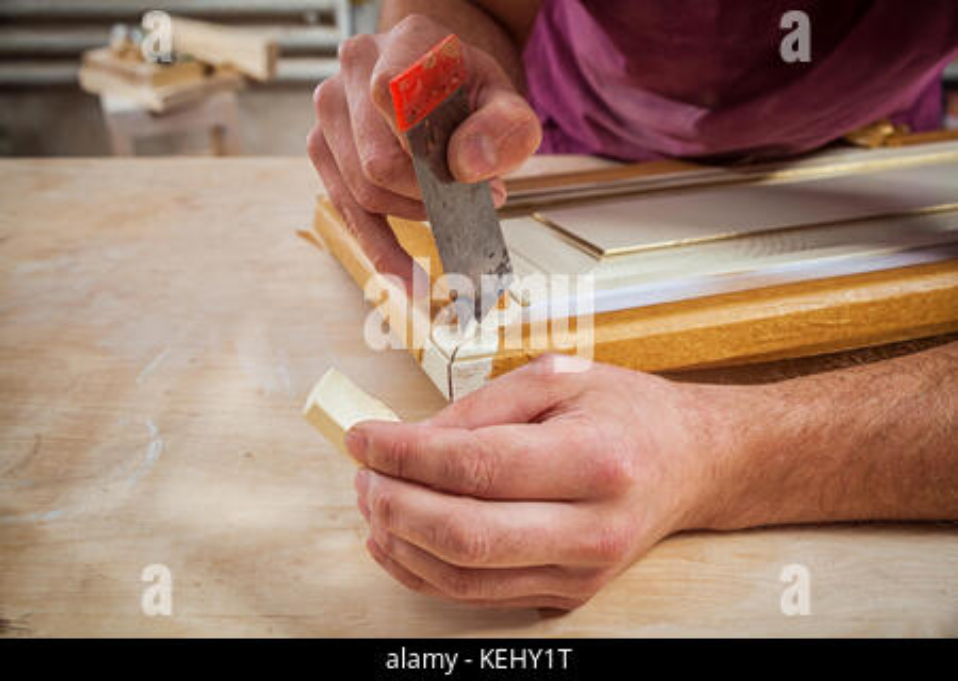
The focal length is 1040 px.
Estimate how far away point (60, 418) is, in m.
0.51
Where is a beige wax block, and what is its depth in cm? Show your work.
Pixel: (341, 407)
Edges: (307, 403), (399, 418)
Apparent size = √((399 − 307)² + (418 − 403)²) = 93 px
True size ≈ 3.6 cm
Distance = focal length × true size ÷ apparent size = 1040 × 3.6 ÷ 93 = 40.3 cm
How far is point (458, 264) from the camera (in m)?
0.46
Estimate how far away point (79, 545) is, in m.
0.43
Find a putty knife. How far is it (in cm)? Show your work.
Pixel: (439, 190)
Edges: (422, 58), (484, 316)
Apparent size = √((484 − 422)² + (316 − 58)²) = 265 px
True size ≈ 11.1 cm
Distance = focal length × true size ÷ apparent size = 1040 × 11.1 ÷ 265 = 43.6 cm
